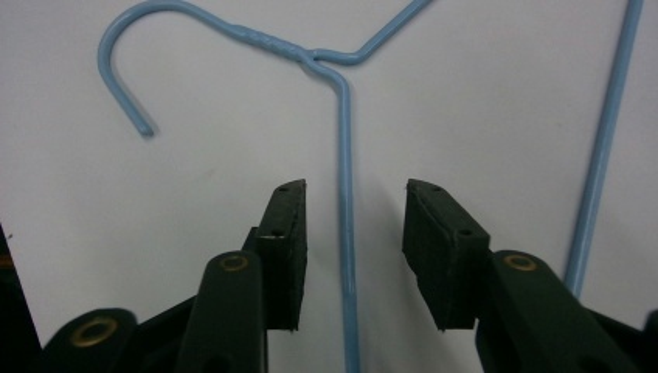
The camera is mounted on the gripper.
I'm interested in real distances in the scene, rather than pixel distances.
<question>Measure how far pixel column 574, row 53 and pixel column 115, row 75 are from each other.</question>
<answer>Looks like 7.2 in.</answer>
<question>distance camera pixel column 115, row 75</question>
<answer>Approximately 5.3 in.</answer>
<question>Which is at less depth: pixel column 585, row 209 or pixel column 474, row 268?</question>
<answer>Pixel column 474, row 268 is closer.</answer>
<question>Depth comparison between pixel column 450, row 297 and pixel column 574, row 53: which is farther?</question>
<answer>My answer is pixel column 574, row 53.</answer>
<question>In the actual world, pixel column 539, row 22 is how far from pixel column 93, row 100?</question>
<answer>7.2 in</answer>
<question>Estimate, in the real 3D scene, the distance from pixel column 585, row 209 to pixel column 474, row 268.</question>
<answer>Best guess: 3.0 in.</answer>
<question>How far off is pixel column 539, row 22 from whoever took this picture?</question>
<answer>I'd estimate 5.4 in.</answer>
